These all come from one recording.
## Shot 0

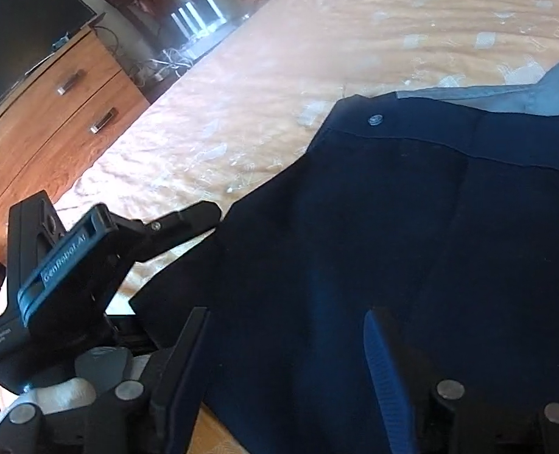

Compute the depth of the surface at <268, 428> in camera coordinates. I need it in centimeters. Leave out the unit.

19.0

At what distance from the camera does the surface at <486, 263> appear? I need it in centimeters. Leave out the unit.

18.5

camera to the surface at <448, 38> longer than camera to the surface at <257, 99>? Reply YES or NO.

NO

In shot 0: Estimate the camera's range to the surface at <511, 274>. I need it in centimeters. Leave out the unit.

17.3

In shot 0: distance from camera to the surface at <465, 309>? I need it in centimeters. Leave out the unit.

17.7

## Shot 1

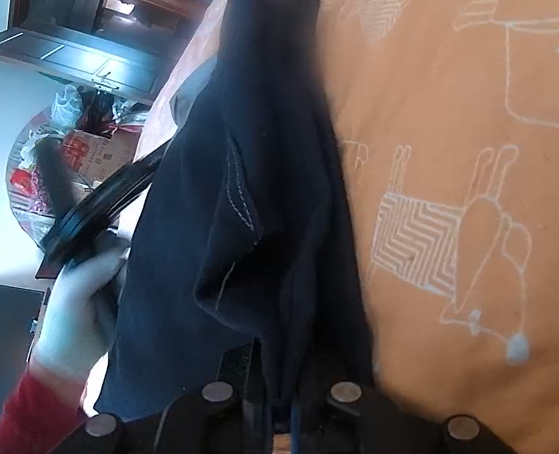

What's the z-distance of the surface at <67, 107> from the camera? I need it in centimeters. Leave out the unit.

205.3

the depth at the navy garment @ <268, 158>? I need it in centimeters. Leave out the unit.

13.0

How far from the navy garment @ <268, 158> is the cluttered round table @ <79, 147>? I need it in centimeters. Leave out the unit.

217.1

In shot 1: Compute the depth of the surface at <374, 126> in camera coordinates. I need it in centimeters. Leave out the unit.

11.6

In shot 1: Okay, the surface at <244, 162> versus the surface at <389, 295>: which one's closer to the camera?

surface at <389, 295>

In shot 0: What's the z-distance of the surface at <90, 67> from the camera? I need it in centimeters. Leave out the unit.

110.4

